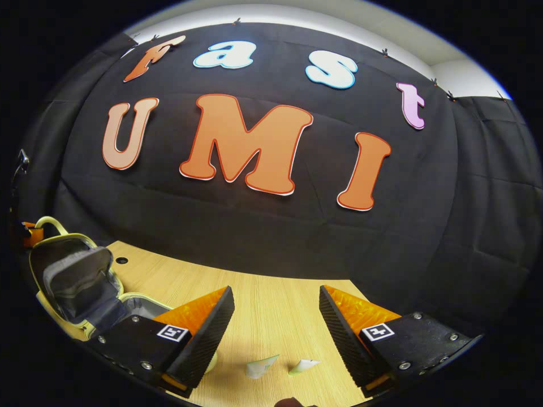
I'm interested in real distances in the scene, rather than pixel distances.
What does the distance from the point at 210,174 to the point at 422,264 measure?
114.3cm

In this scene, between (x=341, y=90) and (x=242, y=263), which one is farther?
(x=242, y=263)

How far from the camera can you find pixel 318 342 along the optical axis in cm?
35.3

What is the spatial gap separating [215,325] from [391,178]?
0.723 meters

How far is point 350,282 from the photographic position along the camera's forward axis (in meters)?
0.703

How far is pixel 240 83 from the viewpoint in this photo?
1.531ft

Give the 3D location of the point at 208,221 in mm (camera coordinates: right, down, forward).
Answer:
(-209, 68, 584)

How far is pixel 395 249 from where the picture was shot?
2.192 feet

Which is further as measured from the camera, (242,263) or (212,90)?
(242,263)

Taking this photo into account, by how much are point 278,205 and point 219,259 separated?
32.5 centimetres

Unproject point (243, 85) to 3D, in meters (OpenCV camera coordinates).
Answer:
(-0.092, -0.432, 0.469)

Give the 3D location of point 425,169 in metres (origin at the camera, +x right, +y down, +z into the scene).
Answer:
(0.680, -0.178, 0.580)

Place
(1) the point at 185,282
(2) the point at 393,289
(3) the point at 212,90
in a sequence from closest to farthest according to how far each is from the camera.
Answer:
(3) the point at 212,90
(1) the point at 185,282
(2) the point at 393,289

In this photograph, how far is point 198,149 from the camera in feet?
1.664

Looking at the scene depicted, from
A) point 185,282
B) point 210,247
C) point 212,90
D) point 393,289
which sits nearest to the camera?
point 212,90

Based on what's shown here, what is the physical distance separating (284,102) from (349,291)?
838mm

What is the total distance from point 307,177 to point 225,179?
0.253 meters

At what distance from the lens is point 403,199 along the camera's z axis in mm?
610

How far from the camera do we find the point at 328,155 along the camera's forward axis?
0.540m

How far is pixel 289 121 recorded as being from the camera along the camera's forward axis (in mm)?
500

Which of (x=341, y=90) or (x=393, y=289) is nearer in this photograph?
(x=341, y=90)

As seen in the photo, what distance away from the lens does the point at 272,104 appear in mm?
488

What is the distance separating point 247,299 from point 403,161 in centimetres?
81.4
